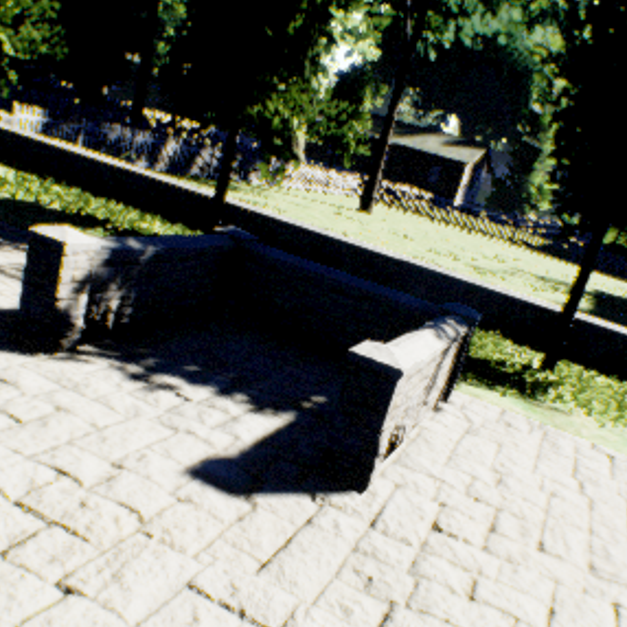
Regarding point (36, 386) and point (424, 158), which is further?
point (424, 158)

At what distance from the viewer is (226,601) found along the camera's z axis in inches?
146

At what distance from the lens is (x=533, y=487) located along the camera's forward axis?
252 inches

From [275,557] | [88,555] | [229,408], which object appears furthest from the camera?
[229,408]

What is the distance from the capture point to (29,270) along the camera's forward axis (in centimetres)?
634

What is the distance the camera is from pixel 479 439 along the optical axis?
7277 mm

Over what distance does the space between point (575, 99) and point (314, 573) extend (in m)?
8.78

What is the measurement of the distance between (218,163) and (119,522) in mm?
25333

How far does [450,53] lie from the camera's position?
243 ft

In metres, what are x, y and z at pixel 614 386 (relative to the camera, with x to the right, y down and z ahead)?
(5.01, 1.25, 11.44)

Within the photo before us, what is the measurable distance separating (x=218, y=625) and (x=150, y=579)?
18.8 inches

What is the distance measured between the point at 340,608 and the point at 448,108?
80.9 metres

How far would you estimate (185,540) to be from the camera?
13.7ft

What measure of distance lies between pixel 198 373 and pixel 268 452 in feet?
5.31

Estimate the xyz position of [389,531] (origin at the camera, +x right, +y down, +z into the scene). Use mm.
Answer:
(545, 1569, 4902)

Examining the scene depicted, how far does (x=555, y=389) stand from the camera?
10.2 meters

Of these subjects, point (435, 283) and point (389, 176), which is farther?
point (389, 176)

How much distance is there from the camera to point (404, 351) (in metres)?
5.78

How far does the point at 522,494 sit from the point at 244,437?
2560mm

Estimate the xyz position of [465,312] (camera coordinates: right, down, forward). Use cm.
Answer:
(177, 1, 805)

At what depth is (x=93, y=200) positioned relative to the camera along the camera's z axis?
1468 cm

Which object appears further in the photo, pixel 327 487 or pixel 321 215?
pixel 321 215

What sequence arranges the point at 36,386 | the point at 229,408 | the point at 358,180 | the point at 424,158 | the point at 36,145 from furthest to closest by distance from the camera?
1. the point at 424,158
2. the point at 358,180
3. the point at 36,145
4. the point at 229,408
5. the point at 36,386
